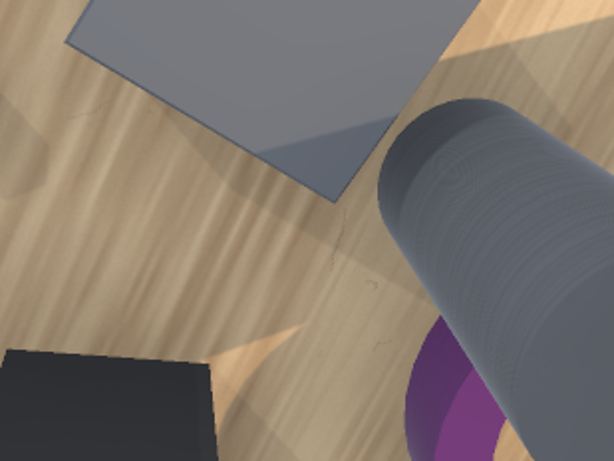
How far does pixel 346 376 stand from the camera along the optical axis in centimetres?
21.2

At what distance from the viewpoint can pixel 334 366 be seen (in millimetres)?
210

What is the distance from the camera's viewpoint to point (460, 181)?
0.153 meters

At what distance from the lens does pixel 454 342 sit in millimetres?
199

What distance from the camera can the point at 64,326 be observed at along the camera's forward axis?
19.2cm

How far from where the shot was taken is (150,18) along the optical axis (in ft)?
0.452

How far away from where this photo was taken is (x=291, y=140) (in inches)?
5.97

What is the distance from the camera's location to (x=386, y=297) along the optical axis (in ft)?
0.670

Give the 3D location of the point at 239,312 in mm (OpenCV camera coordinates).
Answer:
(-17, 20, 199)

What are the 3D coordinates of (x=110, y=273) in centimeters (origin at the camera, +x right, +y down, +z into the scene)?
(-4.6, 1.0, 18.9)
